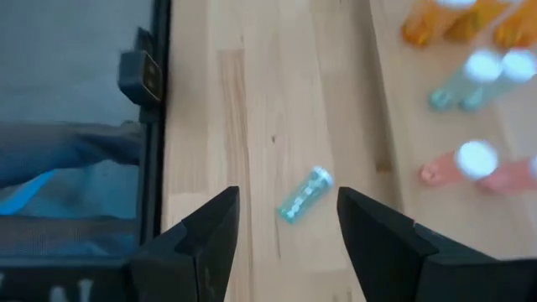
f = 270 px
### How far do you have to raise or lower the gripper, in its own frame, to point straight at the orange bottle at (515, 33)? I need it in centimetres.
7 cm up

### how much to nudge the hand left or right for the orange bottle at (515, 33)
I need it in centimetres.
25 cm right

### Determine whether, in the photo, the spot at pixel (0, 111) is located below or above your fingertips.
above

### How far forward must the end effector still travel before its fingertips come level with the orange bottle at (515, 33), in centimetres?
21 cm

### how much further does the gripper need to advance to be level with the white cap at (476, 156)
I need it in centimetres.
9 cm

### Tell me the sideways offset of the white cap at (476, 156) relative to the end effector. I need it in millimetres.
143 mm right

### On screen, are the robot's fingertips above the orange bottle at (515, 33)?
no

